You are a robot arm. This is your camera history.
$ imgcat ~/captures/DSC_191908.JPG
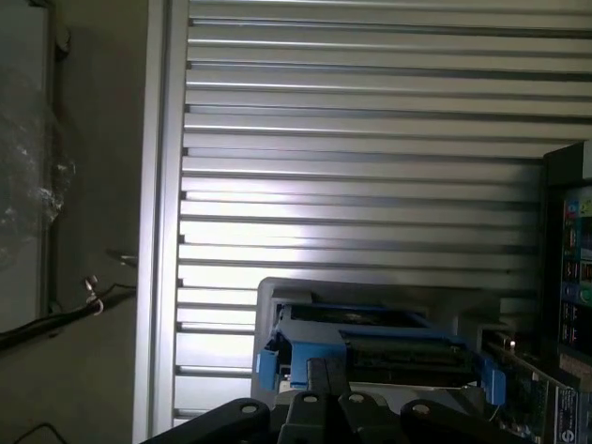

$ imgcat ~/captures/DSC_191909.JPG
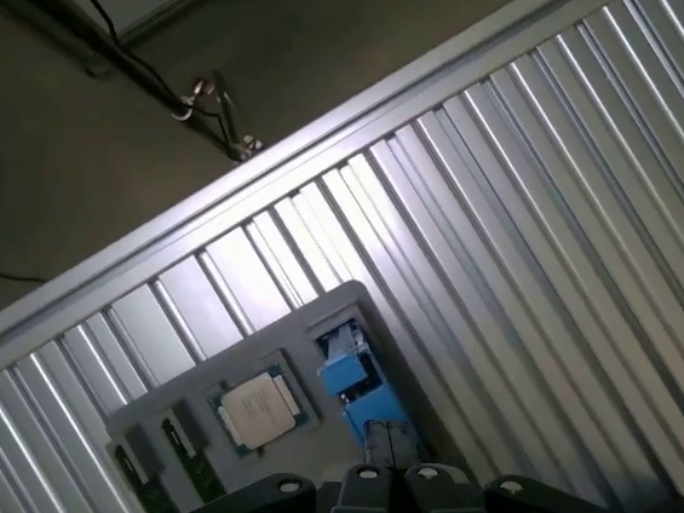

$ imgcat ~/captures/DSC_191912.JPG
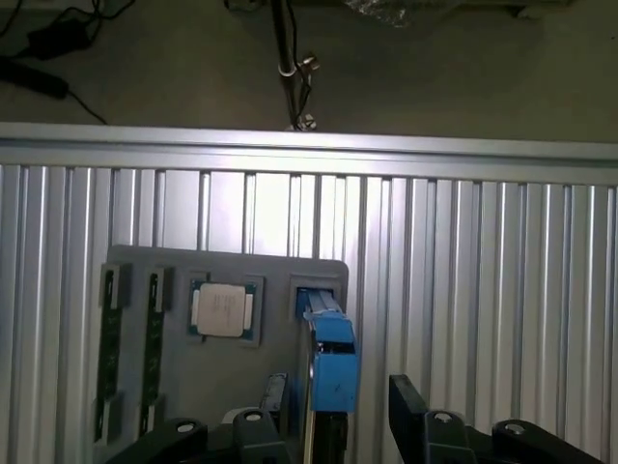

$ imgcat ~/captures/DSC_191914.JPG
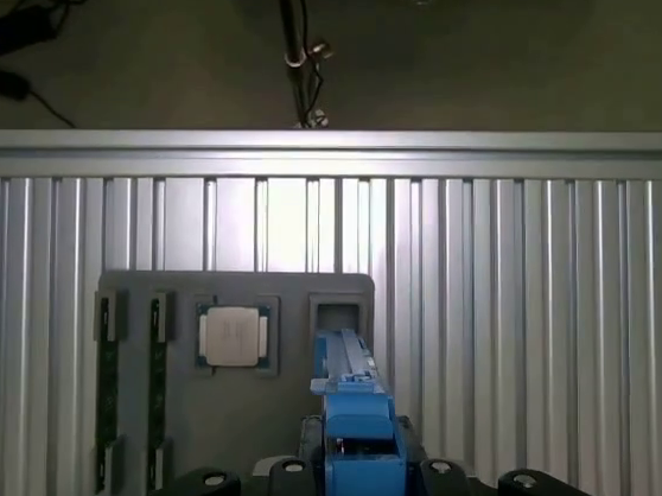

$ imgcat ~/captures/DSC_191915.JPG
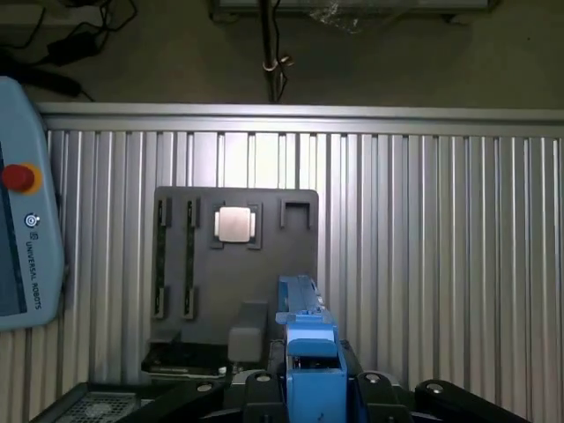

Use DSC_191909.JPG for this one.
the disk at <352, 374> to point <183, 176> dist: 108.9 cm
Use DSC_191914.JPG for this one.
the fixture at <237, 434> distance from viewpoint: 34.2 cm
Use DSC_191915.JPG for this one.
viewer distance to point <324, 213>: 44.2 cm
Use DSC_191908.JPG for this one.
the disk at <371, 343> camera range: 18.6 cm
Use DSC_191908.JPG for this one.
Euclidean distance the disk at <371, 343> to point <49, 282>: 126.5 cm
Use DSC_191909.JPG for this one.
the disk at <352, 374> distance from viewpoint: 17.5 cm
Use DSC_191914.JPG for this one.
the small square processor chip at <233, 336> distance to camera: 33.2 cm
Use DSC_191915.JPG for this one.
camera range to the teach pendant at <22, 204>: 39.9 cm
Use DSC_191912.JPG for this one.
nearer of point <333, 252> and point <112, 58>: point <333, 252>
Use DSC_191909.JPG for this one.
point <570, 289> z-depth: 33.7 cm
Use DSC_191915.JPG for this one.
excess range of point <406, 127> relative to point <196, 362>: 8.3 cm
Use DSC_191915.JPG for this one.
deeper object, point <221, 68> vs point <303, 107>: point <221, 68>
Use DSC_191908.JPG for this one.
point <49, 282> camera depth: 114.7 cm
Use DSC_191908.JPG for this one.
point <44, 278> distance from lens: 108.5 cm
